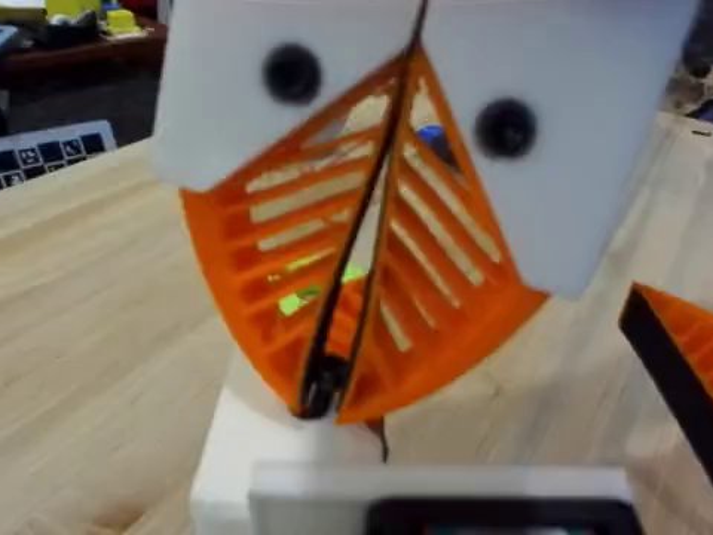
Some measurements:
Distance from camera: which is greater, the point at (51, 452) or the point at (230, 80)? The point at (51, 452).
Distance from camera: which is greater, the point at (673, 171) or the point at (248, 500)? The point at (673, 171).
Distance from camera: which is greater, the point at (606, 494) or the point at (320, 428)? The point at (320, 428).
Give the depth of the point at (269, 504) relative to the camera. Around 9.5 cm.
I'm wondering how far the point at (606, 494) is from the point at (320, 428). Around 8.7 cm.
Report the point-to-point distance between the point at (248, 500) and the point at (269, 504). Around 0.4 cm.
